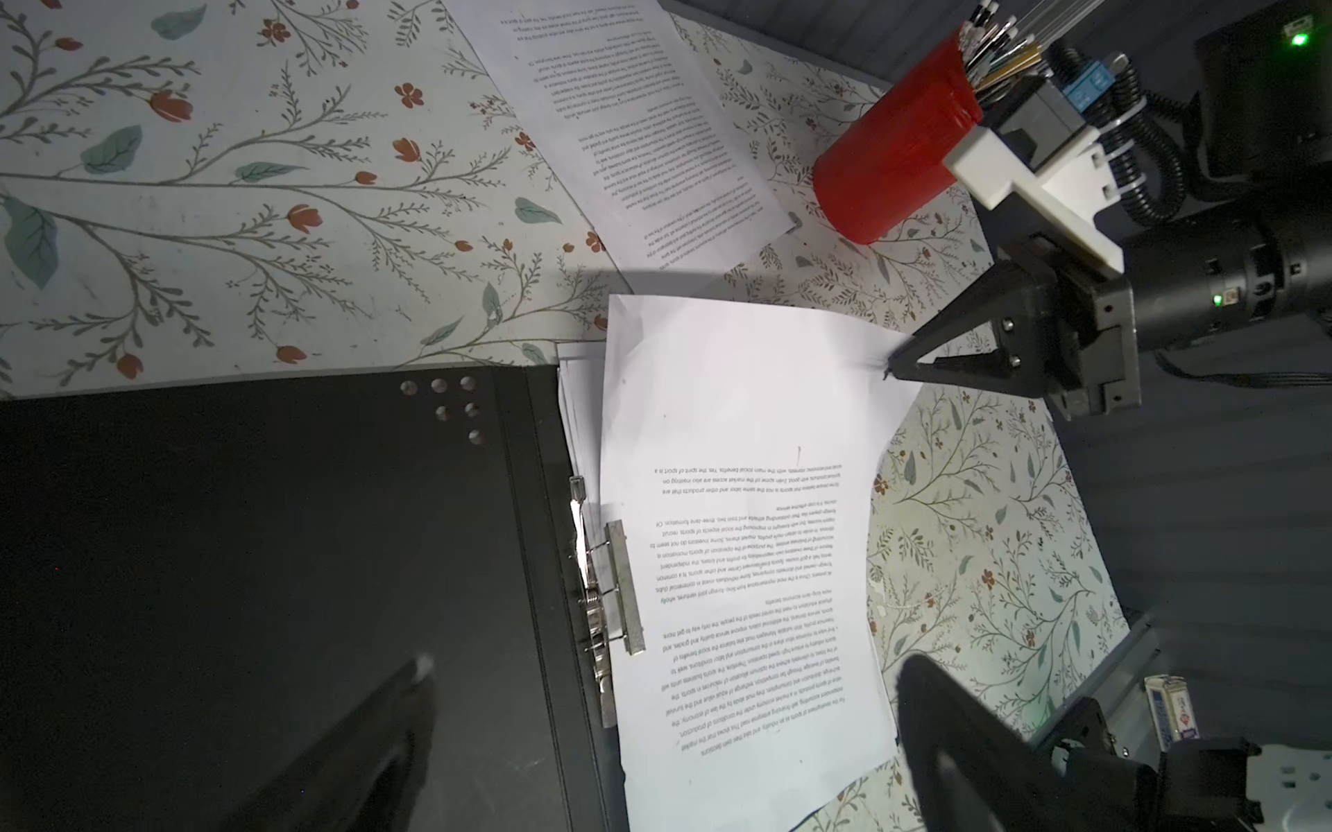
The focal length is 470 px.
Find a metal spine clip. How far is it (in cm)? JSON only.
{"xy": [608, 599], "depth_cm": 27.4}
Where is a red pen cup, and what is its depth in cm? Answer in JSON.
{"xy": [881, 171], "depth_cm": 43.4}
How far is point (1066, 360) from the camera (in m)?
0.245
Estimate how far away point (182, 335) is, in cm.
21.9
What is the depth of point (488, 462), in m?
0.265
